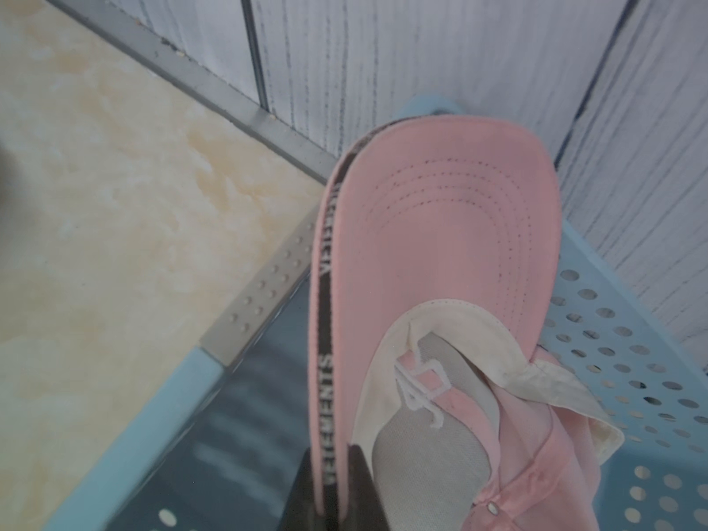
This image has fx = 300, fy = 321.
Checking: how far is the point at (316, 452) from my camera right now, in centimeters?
About 6.0 cm.
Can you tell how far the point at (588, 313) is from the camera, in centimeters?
About 16.9 cm.
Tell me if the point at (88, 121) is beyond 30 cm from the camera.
No.
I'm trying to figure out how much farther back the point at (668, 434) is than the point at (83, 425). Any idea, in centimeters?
About 6.8 cm.
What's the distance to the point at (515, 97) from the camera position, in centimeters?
About 14.4 cm.
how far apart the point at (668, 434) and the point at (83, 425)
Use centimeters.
About 32.4 cm.
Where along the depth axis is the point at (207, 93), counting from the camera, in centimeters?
About 18.8 cm.
